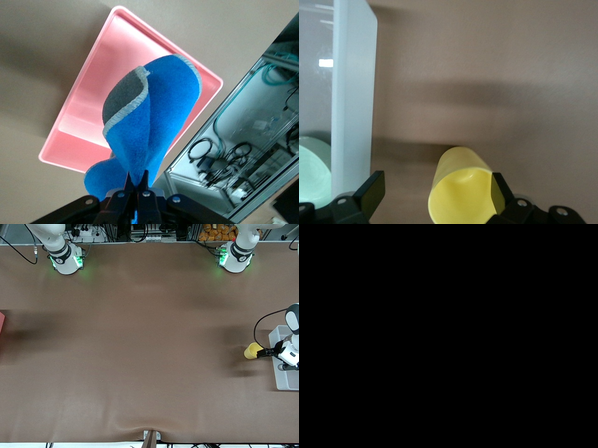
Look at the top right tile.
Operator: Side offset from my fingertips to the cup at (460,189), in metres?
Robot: Right: 0.024m
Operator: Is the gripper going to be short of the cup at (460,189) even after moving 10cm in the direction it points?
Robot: No
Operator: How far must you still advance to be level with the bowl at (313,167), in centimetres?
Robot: 7.1cm
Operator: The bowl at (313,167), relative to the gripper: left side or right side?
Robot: Left
